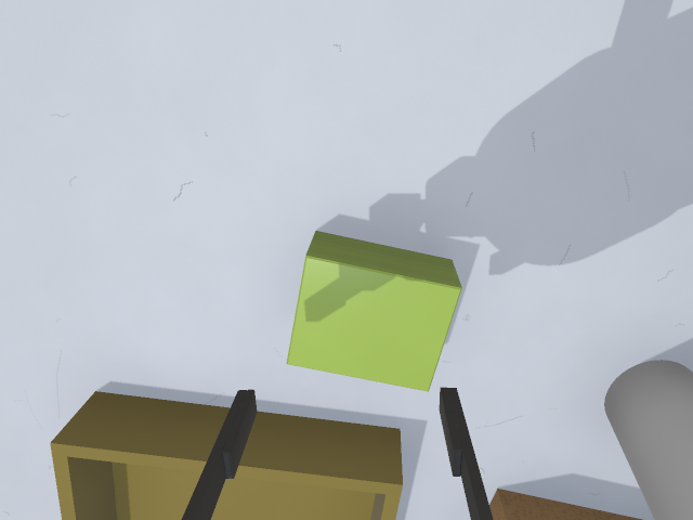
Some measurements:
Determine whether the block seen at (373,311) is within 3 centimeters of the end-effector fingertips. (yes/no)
no
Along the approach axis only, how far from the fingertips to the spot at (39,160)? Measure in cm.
8 centimeters
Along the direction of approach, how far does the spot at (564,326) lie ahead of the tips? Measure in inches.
3 inches
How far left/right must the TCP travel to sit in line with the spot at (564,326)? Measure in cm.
11 centimeters to the right
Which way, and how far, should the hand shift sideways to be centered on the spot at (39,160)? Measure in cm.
14 centimeters to the left
